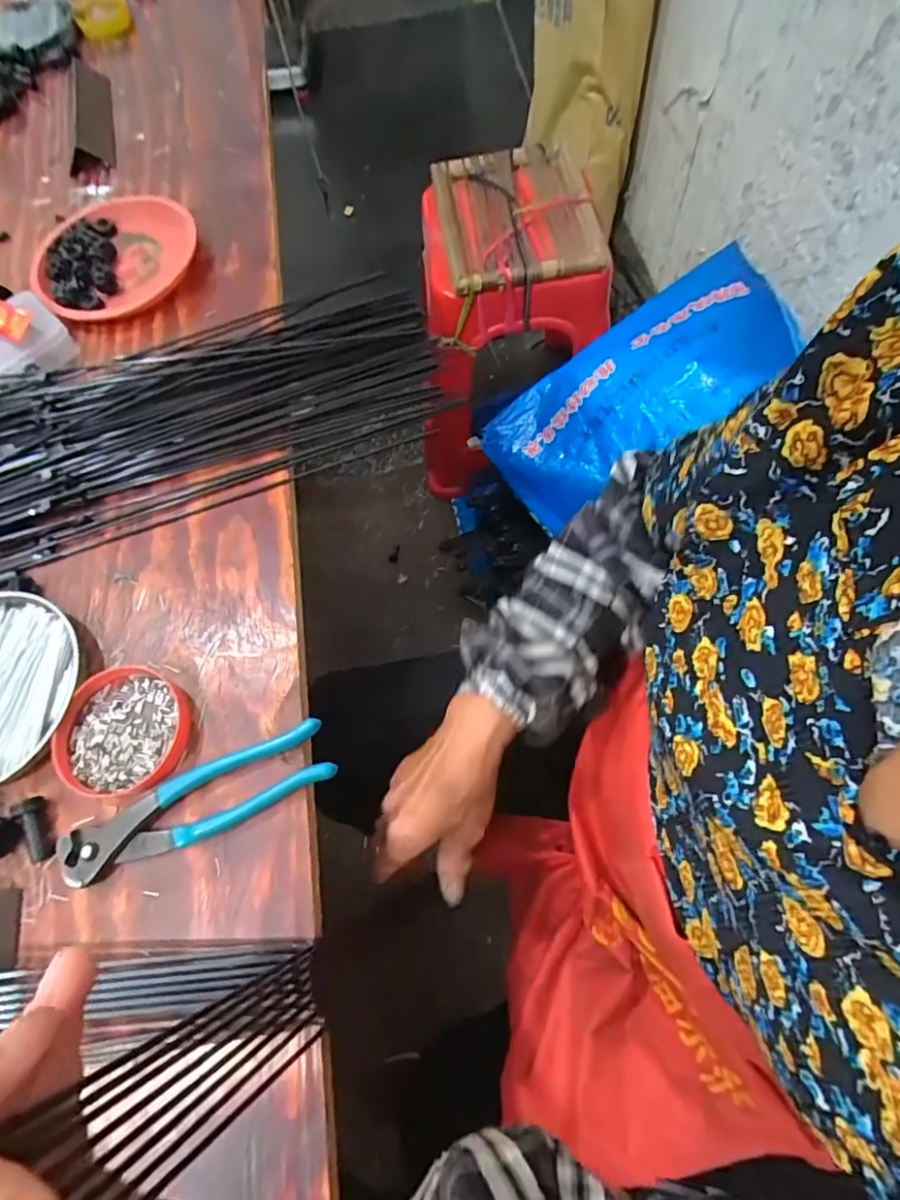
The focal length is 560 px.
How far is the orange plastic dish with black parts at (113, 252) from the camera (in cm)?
53.5
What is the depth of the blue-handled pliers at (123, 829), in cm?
33.9
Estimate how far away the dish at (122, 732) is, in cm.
35.8
